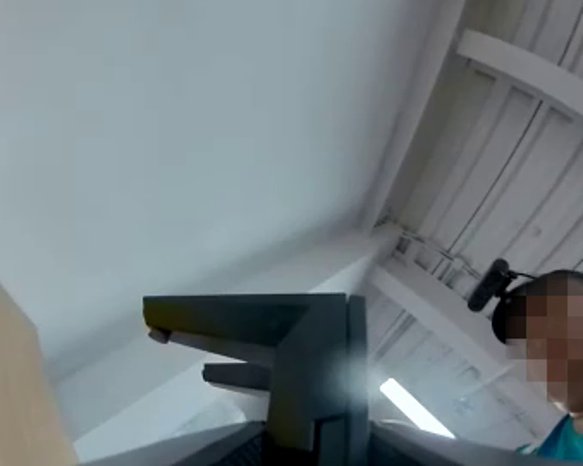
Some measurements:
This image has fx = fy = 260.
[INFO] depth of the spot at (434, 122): 143 centimetres
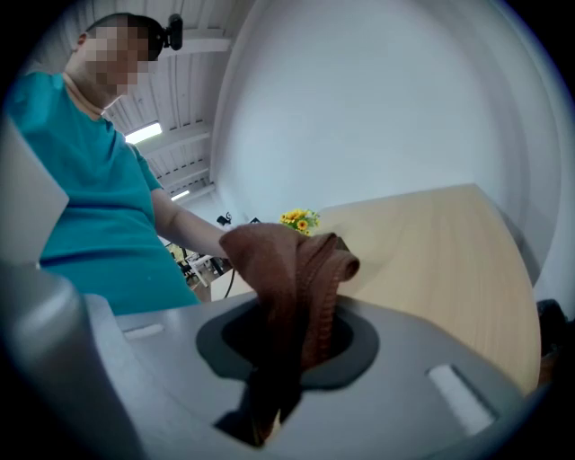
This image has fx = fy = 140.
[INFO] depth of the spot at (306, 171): 110 centimetres
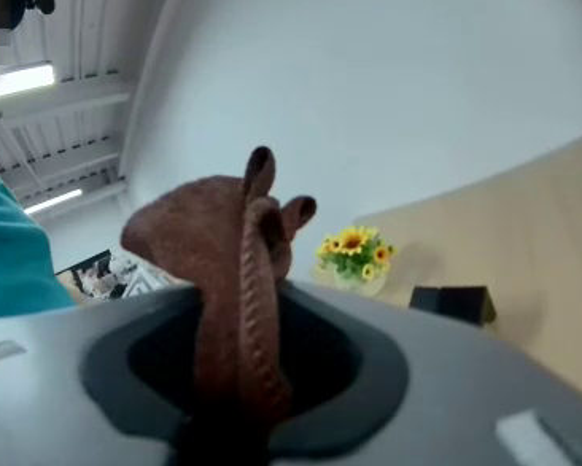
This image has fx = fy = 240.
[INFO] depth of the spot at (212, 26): 100 centimetres
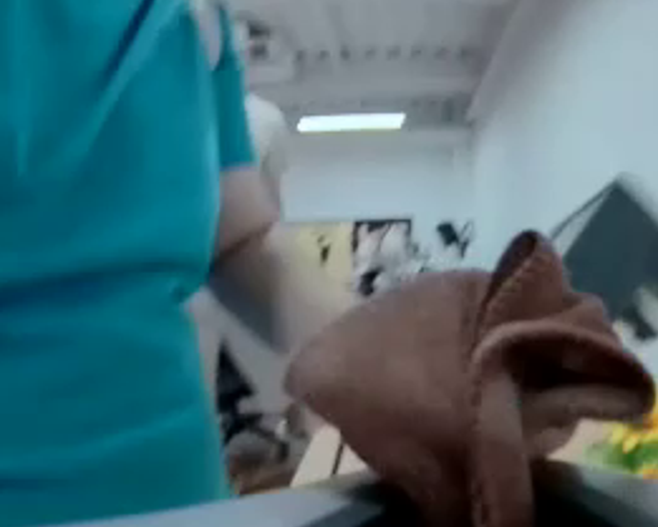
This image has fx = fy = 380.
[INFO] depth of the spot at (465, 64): 302 centimetres
